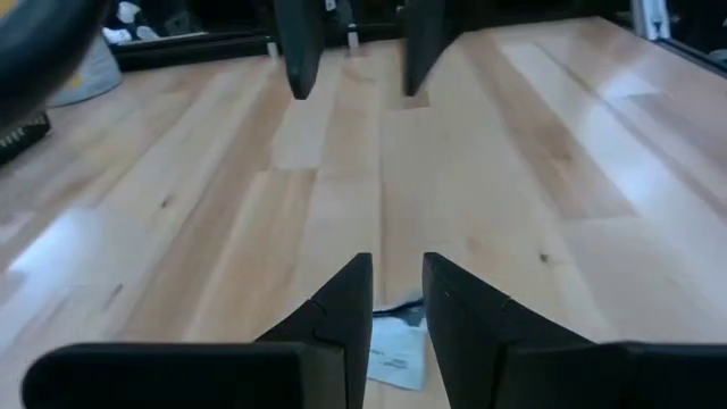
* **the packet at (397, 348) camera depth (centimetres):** 14.6
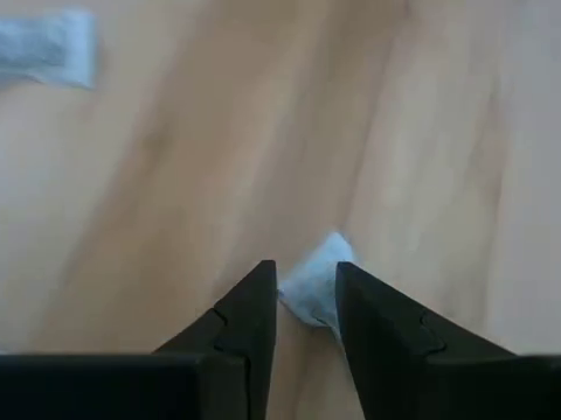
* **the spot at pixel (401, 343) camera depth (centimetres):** 6.5
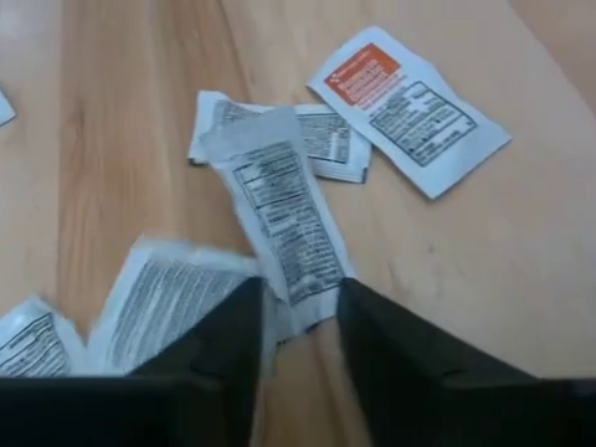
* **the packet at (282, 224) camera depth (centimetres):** 12.1
